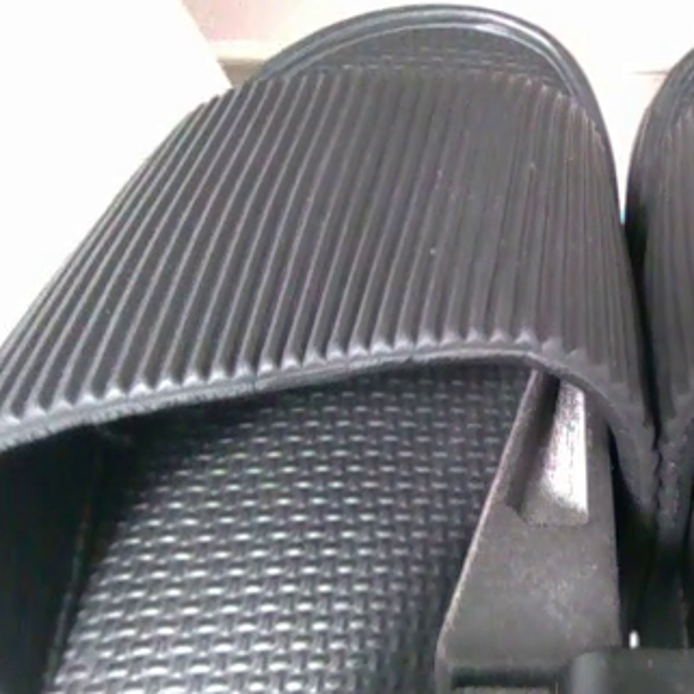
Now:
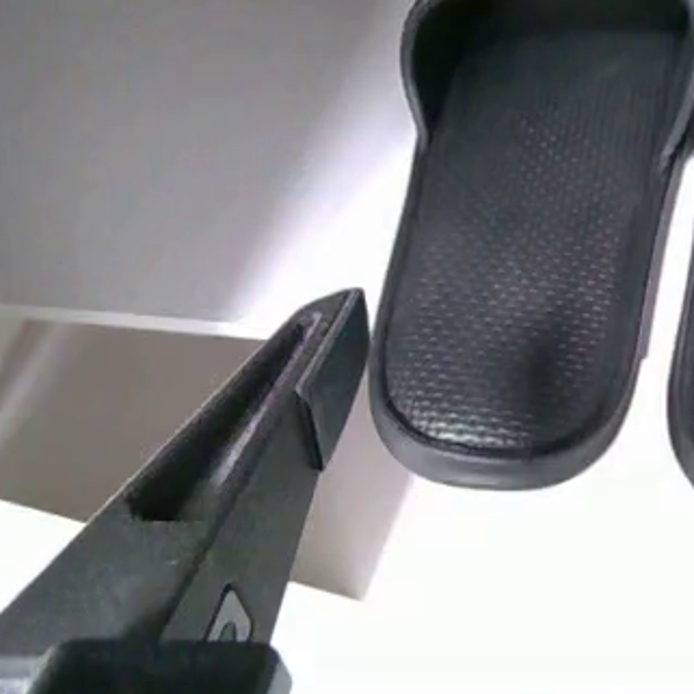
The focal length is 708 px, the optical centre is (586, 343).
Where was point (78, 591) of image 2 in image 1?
on the gripper
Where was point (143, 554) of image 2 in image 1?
on the gripper
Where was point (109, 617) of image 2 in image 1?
on the gripper
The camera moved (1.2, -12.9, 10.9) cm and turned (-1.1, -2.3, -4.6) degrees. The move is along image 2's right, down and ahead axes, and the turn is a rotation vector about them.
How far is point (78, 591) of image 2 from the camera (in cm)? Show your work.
Same point in image 1: it moves with the camera, so can't triangulate
Depth ≈ 6.8 cm
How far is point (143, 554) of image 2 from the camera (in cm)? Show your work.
Same point in image 1: it moves with the camera, so can't triangulate
Depth ≈ 7.1 cm
